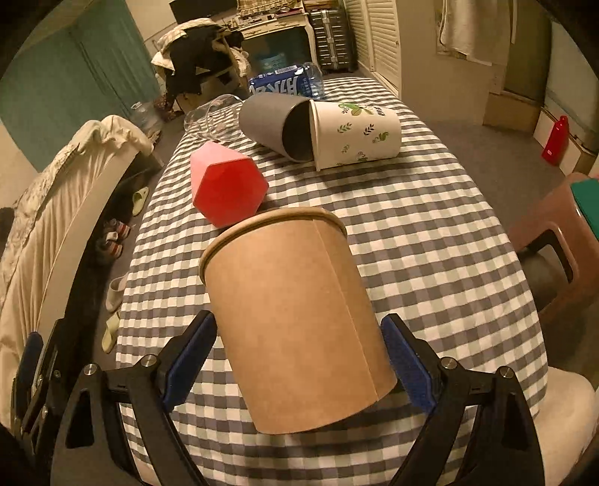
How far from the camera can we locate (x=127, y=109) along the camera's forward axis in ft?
7.110

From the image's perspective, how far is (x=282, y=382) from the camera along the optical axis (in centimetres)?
7.4

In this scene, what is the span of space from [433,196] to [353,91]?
0.271 metres

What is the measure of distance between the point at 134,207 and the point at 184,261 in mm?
1425

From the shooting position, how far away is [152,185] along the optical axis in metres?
1.322

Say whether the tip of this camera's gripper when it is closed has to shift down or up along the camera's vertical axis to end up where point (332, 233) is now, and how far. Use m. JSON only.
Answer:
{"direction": "up", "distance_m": 0.044}

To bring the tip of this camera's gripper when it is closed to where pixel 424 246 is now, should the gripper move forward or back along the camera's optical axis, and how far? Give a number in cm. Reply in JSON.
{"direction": "forward", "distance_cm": 3.3}

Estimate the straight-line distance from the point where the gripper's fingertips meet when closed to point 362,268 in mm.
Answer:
63

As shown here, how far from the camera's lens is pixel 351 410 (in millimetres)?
67

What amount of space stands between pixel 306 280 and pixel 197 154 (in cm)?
20.0

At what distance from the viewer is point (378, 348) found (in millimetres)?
87

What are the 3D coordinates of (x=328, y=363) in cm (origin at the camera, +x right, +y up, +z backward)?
(1.0, -4.0, -7.5)

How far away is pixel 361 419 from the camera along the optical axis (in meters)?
0.113

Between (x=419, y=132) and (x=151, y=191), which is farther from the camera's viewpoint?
(x=151, y=191)

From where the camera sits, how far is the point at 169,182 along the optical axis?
0.957 feet

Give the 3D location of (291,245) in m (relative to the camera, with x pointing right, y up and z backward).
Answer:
(-0.003, 0.002, -0.093)

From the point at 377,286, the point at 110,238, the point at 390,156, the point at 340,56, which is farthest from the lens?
the point at 340,56

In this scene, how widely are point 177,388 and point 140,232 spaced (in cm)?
25.9

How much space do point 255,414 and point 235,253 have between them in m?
0.070

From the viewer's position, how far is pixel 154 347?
16.5 centimetres

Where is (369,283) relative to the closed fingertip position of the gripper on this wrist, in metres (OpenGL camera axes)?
(0.049, 0.013, -0.030)

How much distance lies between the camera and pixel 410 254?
16.2 cm

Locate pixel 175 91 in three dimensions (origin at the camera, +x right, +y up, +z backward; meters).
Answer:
(-0.947, 1.223, -1.256)

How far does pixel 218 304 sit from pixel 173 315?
0.117 m

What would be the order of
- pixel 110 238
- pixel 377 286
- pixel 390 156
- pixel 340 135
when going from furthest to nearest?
pixel 110 238 > pixel 390 156 > pixel 340 135 > pixel 377 286

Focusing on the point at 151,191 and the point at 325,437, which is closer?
the point at 325,437

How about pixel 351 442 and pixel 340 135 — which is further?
pixel 340 135
